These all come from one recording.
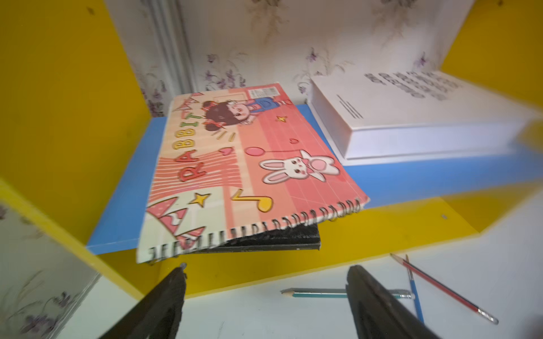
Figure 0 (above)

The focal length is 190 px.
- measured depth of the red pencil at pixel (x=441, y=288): 10 inches
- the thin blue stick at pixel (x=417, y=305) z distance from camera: 9 inches
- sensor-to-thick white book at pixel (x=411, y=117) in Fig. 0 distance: 8 inches
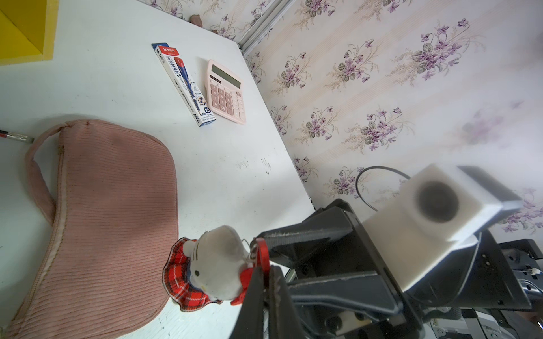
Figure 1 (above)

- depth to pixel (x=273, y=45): 30 inches
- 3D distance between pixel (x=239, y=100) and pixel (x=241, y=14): 14 inches
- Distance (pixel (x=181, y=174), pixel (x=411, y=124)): 26 inches
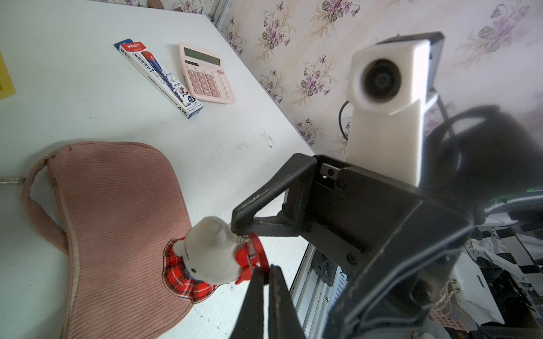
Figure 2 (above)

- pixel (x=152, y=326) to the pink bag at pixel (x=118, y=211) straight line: 5 inches
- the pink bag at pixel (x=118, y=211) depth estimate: 10 inches
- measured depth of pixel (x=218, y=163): 16 inches
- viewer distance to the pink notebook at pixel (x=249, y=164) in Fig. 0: 8 inches
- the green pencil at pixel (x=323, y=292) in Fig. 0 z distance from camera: 10 inches
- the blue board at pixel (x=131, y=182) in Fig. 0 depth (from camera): 8 inches
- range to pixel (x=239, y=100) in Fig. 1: 22 inches
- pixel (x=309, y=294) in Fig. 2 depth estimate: 16 inches
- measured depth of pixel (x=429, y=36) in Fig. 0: 14 inches
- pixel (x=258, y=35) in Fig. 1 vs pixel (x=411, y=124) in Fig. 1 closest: pixel (x=411, y=124) in Fig. 1
